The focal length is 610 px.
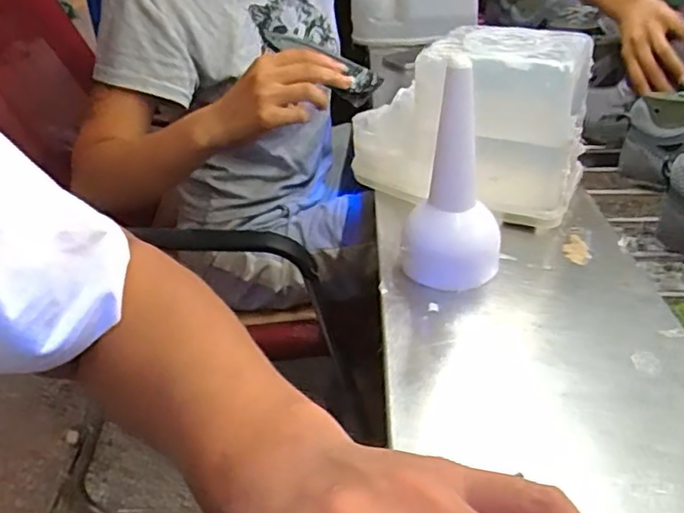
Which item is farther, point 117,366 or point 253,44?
point 253,44

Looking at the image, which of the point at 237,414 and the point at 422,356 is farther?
the point at 422,356

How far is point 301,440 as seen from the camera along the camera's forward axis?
0.799 ft

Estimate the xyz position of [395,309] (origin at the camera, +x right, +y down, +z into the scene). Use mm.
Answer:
(45, 44, 506)

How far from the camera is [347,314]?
1.004 metres

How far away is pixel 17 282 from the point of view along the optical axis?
285 millimetres

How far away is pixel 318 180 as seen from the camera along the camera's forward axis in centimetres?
108.6

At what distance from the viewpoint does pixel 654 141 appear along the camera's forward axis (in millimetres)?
715

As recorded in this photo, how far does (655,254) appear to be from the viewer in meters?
0.622

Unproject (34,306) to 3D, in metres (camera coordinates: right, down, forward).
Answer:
(-0.144, 0.023, 0.297)

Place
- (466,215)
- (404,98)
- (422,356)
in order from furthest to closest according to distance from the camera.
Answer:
(404,98), (466,215), (422,356)

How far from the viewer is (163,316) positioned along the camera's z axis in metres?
0.337

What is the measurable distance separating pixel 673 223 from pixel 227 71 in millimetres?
566

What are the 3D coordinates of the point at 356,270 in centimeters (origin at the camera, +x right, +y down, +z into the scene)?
(2.2, 2.2, 91.3)

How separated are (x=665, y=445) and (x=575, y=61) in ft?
1.113

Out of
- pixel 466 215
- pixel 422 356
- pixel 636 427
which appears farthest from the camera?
pixel 466 215

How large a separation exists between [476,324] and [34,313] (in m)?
0.316

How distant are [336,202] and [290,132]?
13.1cm

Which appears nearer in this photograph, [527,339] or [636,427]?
[636,427]

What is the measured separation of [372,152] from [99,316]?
0.414 metres

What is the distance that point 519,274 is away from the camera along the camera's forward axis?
1.778 ft

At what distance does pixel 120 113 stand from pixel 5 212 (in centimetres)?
52.7

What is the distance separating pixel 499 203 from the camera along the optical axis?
62.2cm
